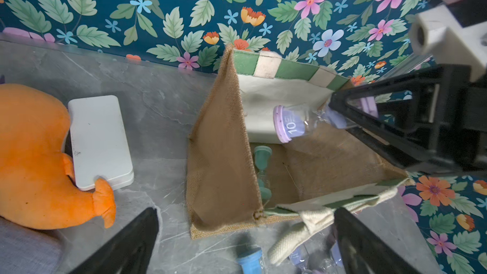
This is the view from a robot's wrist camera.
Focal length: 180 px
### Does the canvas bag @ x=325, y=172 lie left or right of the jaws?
right

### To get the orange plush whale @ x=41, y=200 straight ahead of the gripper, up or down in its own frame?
down

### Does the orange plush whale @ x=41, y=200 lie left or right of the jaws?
left

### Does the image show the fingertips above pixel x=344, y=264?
yes

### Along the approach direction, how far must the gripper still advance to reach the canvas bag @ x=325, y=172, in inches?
about 8.5 inches

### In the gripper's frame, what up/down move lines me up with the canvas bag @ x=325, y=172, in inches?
down by 7.1 inches

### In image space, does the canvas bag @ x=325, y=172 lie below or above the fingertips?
above

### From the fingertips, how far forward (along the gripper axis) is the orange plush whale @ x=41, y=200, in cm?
about 8.5 centimetres

